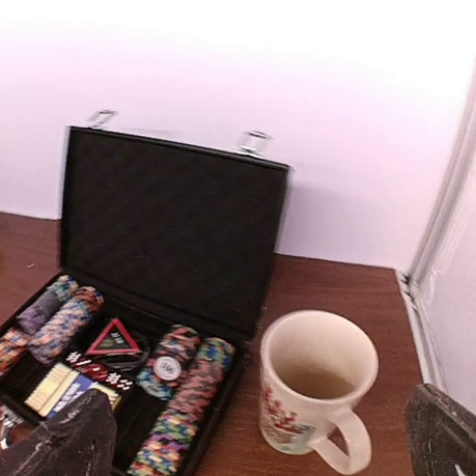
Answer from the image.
Question: sideways offset the black case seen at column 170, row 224 vs gripper
Report lengths in centimeters.
Answer: Left by 9.9 cm.

Question: Is the patterned mug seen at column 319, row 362 to your left, gripper-wise? Reply YES or NO.
Answer: NO.

Question: find the forward offset of the black case from the fingertips along the gripper's axis
Report lengths in centimeters.
Answer: 30.7 cm.

Question: After going 8.4 cm forward, am I still short of the patterned mug? Reply YES or NO.
Answer: YES.

